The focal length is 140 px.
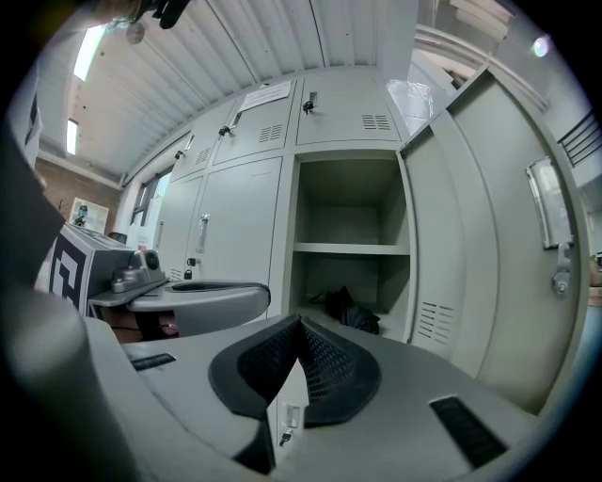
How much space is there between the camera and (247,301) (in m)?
0.101

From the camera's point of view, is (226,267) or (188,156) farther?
(188,156)

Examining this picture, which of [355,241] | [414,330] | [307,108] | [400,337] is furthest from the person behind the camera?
[355,241]

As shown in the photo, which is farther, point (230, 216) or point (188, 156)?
point (188, 156)

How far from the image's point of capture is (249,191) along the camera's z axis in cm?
32.6

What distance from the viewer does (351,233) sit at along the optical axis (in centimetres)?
63.7

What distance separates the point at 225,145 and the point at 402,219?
606 millimetres

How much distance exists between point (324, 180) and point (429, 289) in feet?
1.273

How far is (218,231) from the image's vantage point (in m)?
0.331

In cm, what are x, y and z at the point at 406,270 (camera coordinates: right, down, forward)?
(28.1, 8.2, 32.4)

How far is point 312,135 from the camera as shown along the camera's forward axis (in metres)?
0.311

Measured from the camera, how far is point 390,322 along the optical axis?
1.112ft

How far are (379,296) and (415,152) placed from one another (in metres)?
0.533

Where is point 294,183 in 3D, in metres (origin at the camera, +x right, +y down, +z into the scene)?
(-0.015, -0.130, 0.311)

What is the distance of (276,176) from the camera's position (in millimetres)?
314

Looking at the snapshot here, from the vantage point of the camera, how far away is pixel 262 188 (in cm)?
31.7

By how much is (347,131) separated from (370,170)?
0.123m
